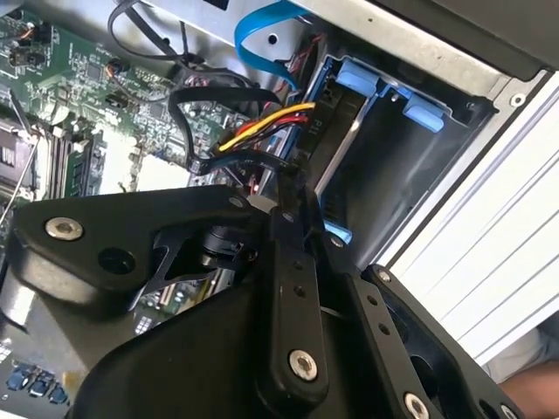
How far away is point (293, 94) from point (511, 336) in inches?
16.87

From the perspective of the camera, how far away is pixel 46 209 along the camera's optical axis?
71 mm

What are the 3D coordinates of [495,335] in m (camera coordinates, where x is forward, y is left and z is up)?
(0.422, -0.268, -0.157)

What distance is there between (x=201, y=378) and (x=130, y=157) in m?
0.31

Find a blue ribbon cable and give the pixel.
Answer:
(242, 37)

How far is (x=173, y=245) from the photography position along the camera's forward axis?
0.306ft

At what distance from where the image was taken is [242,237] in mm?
107

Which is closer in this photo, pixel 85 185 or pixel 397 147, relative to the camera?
pixel 397 147

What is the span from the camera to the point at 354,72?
13.7cm

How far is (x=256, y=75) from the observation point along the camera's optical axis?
285mm

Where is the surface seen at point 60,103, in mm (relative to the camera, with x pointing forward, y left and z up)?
(310, 198, 96)

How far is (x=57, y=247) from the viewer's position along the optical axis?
0.07 metres

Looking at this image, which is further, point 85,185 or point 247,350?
point 85,185

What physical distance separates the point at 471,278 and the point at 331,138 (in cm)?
31.4

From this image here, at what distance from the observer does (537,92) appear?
126mm

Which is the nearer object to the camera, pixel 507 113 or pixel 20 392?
pixel 507 113

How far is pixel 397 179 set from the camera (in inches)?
8.09
